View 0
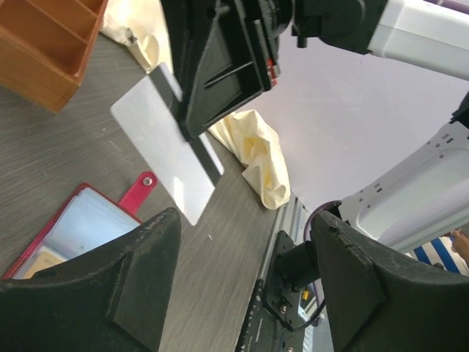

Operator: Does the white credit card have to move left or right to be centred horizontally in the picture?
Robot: Right
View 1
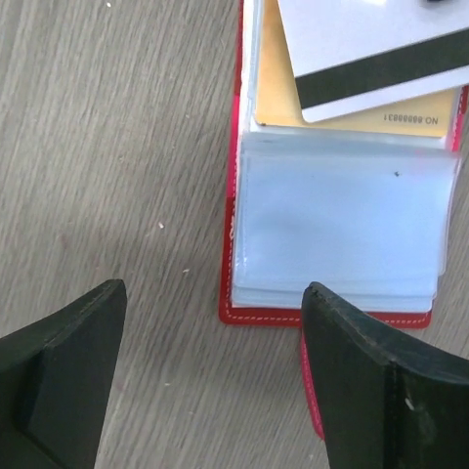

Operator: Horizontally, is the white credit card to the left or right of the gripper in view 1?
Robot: Right
